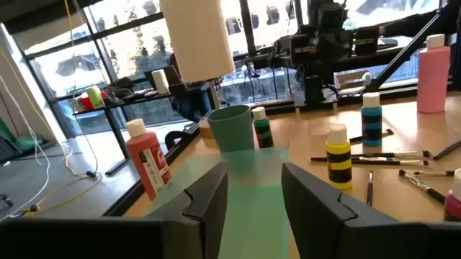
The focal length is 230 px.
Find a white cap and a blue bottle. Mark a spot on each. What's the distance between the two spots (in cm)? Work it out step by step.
White cap: pixel (135, 125), depth: about 36.7 cm
Blue bottle: pixel (372, 111), depth: about 42.3 cm
Difference across the image: about 41.0 cm
Depth difference = 42.3 - 36.7 = 5.6 cm
Total distance = sqrt(difference across the image^2 + depth difference^2) = sqrt(41.0^2 + 5.6^2) = 41.4 cm
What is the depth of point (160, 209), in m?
0.064
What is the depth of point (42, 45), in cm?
385.6
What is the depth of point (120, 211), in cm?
42.5
